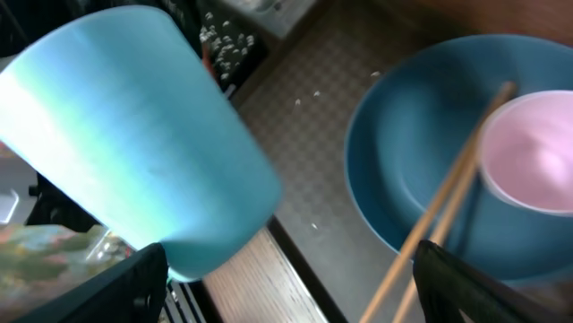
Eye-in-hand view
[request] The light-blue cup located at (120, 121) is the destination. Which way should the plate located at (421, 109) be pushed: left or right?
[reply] left
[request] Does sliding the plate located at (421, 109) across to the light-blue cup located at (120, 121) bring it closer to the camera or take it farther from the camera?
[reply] closer
